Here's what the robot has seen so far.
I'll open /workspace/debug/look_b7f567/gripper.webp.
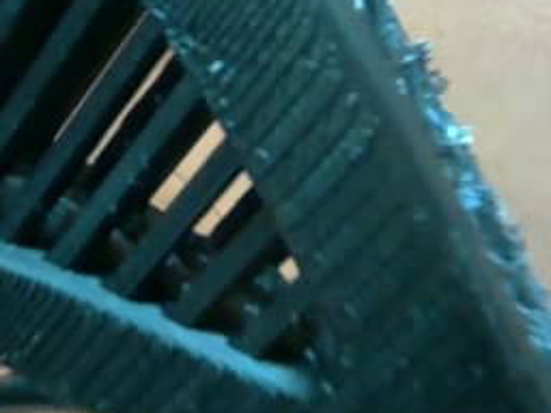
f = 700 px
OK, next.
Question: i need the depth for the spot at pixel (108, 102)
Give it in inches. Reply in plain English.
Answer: Maybe 1.9 in.

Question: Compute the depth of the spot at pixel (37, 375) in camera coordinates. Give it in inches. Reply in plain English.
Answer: I'd estimate 2.0 in.

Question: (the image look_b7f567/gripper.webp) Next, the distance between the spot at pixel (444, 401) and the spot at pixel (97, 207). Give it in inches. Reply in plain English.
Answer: Somewhere around 1.0 in.

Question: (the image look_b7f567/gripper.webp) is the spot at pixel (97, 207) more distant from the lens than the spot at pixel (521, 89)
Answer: No

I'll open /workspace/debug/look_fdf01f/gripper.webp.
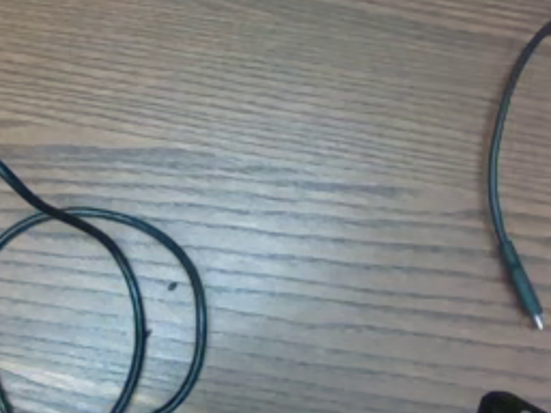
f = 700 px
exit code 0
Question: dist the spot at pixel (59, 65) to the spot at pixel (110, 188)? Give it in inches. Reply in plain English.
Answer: Somewhere around 2.9 in.

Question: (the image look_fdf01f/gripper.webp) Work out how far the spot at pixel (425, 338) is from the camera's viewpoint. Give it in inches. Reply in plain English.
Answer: Looks like 13.7 in.

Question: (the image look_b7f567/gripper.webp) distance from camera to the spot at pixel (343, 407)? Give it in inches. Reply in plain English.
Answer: It's roughly 1.9 in from the lens.

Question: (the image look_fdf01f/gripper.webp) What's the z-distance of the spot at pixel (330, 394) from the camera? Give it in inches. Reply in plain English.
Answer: Looks like 13.3 in.

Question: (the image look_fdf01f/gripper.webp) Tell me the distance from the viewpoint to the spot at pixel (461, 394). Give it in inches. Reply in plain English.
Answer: Estimated at 13.5 in.

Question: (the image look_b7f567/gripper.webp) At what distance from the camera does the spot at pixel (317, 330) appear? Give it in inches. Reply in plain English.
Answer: Around 1.8 in.

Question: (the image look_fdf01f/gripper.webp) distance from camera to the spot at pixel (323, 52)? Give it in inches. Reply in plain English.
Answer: About 14.6 in.

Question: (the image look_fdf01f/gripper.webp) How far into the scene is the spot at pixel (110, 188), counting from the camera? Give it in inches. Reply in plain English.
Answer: Somewhere near 13.6 in.

